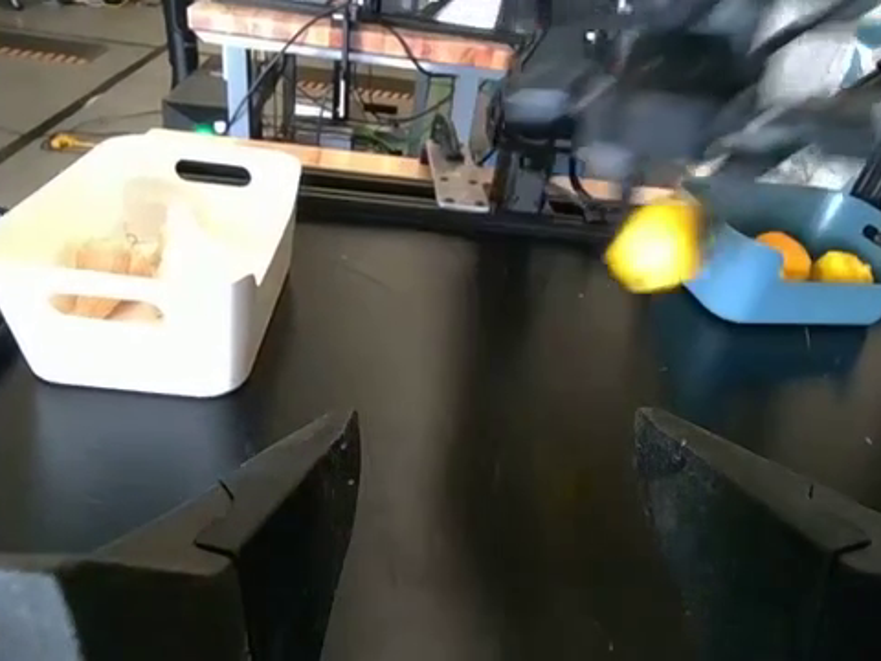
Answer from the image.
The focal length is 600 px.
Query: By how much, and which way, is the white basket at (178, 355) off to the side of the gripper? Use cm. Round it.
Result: 16 cm to the left
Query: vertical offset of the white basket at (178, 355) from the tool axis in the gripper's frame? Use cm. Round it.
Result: 7 cm down
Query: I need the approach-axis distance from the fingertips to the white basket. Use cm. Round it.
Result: Approx. 21 cm
